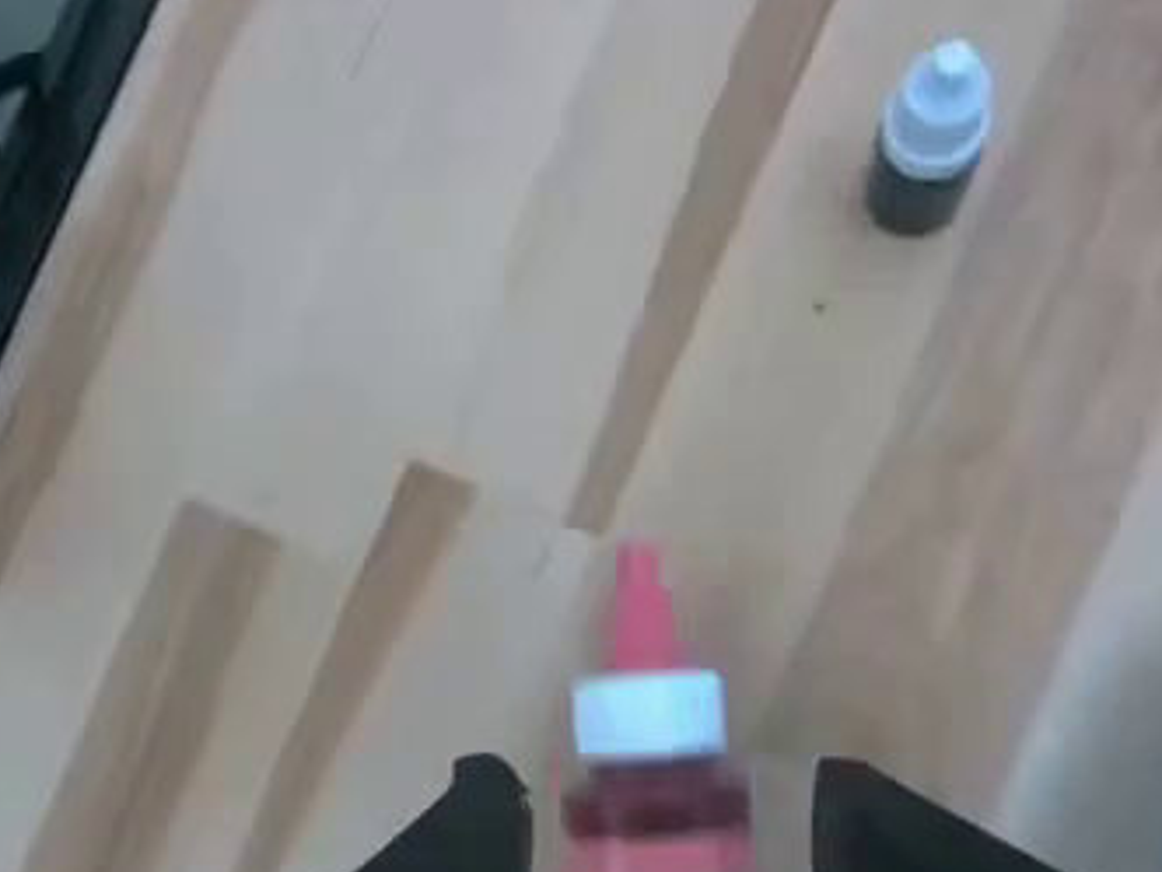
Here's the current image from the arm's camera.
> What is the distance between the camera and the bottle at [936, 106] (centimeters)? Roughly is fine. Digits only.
19
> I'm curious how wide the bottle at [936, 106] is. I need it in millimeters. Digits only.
17
